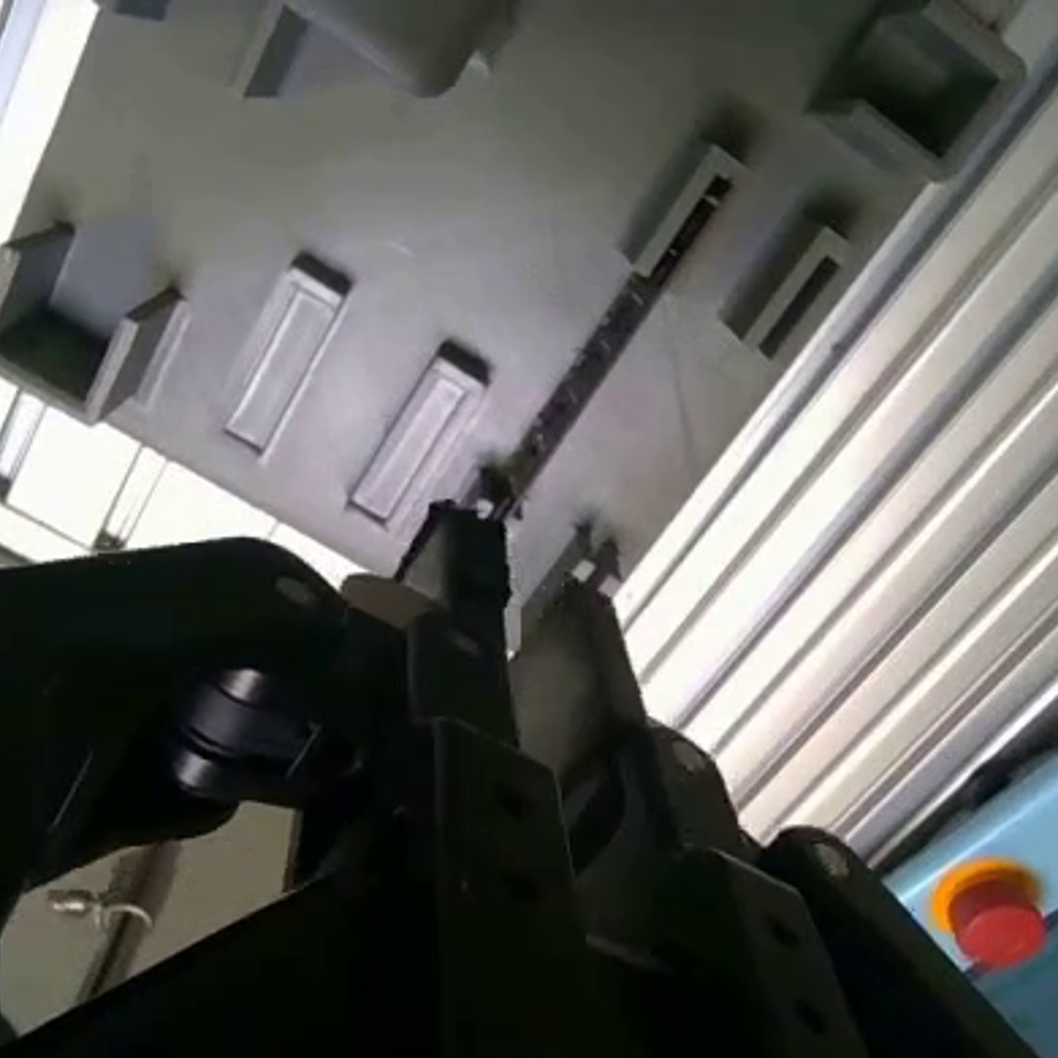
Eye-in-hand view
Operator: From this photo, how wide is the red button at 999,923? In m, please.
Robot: 0.027 meters
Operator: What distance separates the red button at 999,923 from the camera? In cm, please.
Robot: 35.4 centimeters
